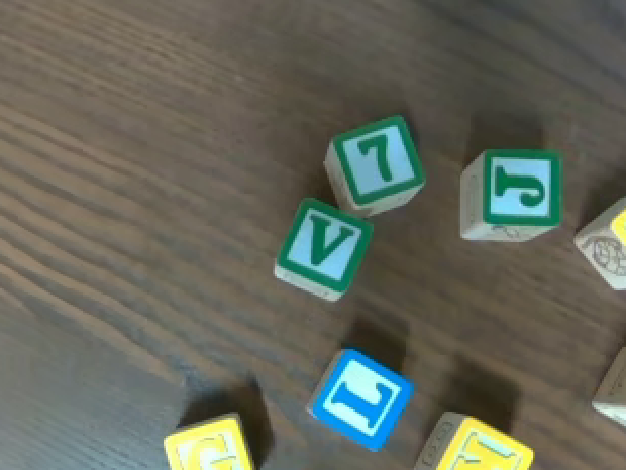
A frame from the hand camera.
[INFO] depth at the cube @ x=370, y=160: 25.8 cm
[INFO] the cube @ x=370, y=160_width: 3.5 cm
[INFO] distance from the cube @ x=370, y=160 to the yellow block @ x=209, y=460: 13.4 cm
